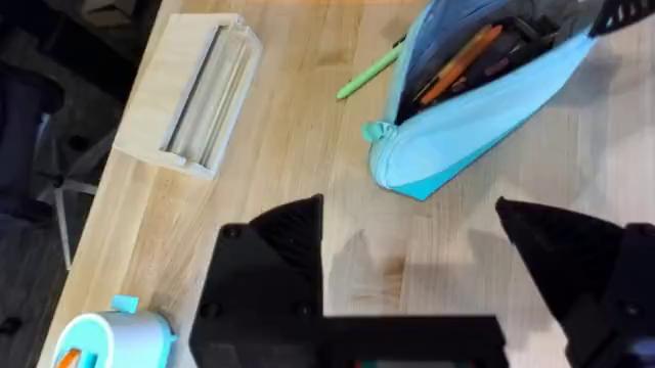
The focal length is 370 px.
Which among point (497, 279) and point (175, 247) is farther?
point (175, 247)

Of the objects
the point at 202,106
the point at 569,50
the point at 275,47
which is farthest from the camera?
the point at 275,47

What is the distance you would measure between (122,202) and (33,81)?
976 millimetres

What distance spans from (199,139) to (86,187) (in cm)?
130.3

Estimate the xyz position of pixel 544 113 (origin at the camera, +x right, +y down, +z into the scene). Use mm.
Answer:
(211, -71, 357)

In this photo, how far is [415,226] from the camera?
1.189ft

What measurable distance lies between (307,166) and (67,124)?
6.189ft

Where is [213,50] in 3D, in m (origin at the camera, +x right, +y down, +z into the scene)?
(-0.131, -0.162, 0.439)

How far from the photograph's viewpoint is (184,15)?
0.46 meters

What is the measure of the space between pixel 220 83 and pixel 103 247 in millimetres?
254

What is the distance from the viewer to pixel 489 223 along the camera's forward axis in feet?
1.13

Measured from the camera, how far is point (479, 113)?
0.30 m

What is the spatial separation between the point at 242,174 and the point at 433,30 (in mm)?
253

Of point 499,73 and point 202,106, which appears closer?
point 499,73

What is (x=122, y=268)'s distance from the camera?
0.45m

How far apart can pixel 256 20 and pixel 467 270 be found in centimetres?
40.4

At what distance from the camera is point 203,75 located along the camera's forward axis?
1.424 ft

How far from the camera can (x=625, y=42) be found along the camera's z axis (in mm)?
354

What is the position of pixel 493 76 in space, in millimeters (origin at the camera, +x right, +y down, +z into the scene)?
(158, -105, 349)

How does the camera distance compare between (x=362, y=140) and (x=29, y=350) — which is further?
(x=29, y=350)

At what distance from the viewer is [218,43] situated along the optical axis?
44.0 cm

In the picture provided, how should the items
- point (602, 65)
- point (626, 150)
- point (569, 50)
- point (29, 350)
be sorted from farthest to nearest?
point (29, 350), point (602, 65), point (626, 150), point (569, 50)

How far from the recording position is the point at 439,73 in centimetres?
36.6
